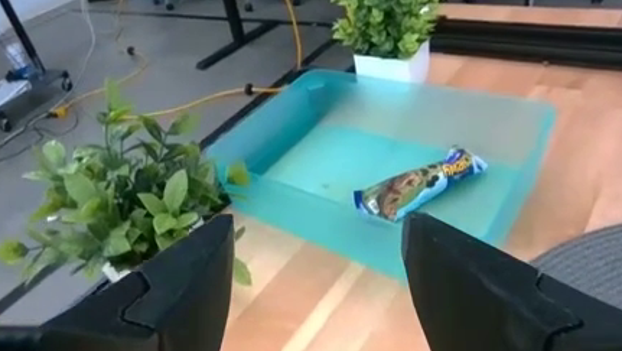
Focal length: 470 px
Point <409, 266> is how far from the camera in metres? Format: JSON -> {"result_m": 0.10}
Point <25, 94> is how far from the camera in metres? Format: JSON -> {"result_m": 2.84}
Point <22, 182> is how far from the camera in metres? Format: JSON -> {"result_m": 2.21}
